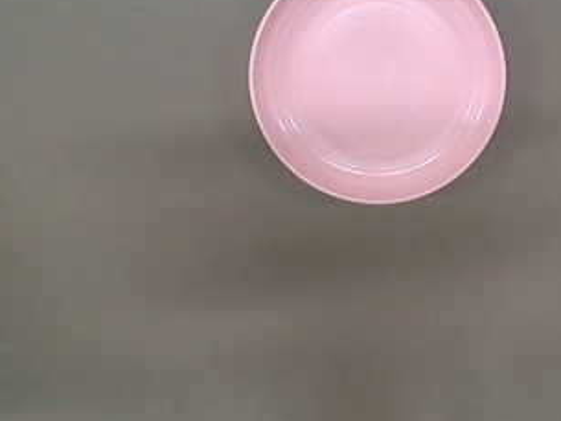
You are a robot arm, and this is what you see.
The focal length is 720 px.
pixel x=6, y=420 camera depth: 0.717 m.
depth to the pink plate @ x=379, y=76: 0.563 m.
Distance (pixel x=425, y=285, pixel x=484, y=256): 0.058 m.
